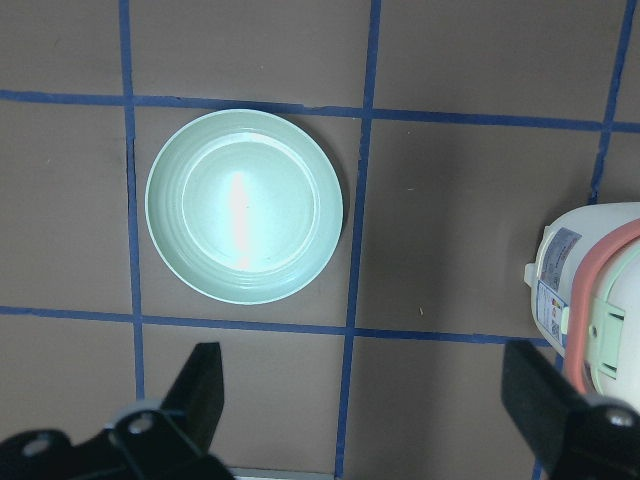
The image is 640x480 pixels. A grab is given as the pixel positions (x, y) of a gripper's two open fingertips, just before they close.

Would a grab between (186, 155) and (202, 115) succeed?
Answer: No

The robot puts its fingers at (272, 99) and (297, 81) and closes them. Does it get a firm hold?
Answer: No

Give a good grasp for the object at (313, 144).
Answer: [[187, 114], [209, 150]]

